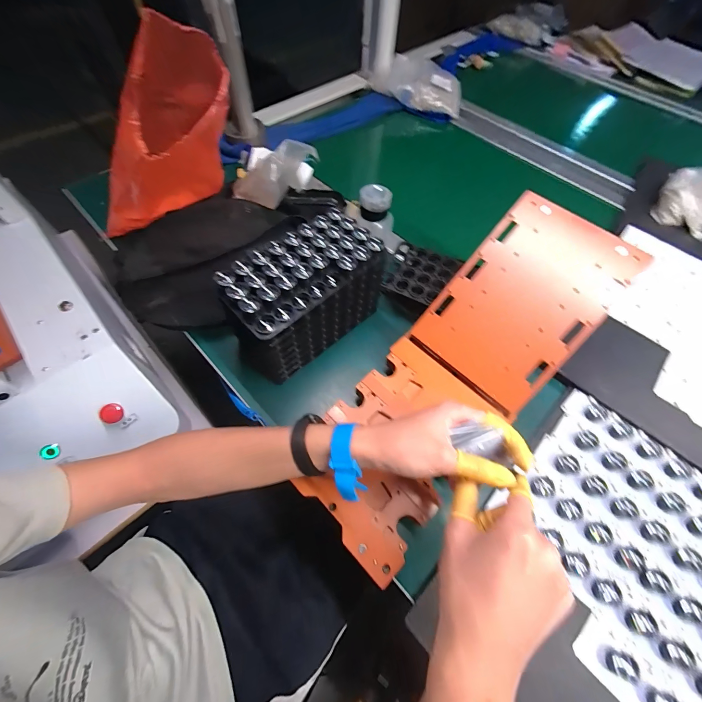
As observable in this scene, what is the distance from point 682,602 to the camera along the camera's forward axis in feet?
1.040

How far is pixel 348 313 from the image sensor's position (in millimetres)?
434

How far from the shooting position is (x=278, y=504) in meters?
0.532

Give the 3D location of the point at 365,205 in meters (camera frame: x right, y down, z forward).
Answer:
(0.021, -0.211, 0.459)

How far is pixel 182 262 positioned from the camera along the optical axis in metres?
0.492

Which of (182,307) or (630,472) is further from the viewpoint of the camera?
(182,307)

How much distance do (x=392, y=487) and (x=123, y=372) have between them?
17.22 inches

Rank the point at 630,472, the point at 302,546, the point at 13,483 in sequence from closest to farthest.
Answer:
the point at 13,483, the point at 630,472, the point at 302,546

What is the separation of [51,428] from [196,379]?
0.451 m

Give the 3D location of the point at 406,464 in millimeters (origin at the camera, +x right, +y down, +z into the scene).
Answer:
(47, 95, 266)

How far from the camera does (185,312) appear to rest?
1.526 feet

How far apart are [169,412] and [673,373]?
2.473 feet

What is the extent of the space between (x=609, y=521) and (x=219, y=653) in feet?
1.664

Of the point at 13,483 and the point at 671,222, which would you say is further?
the point at 671,222

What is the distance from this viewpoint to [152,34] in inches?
15.86

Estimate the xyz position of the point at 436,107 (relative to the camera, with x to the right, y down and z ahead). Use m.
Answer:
(0.209, -0.598, 0.776)

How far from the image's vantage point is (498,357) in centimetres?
38.5

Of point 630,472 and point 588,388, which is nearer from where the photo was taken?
point 630,472

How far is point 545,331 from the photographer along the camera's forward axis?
371 millimetres

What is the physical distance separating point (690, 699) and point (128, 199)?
87.6cm

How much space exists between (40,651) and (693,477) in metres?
0.674

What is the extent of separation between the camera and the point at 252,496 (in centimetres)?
53.8

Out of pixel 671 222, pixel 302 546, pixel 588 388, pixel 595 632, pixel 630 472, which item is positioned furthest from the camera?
pixel 671 222
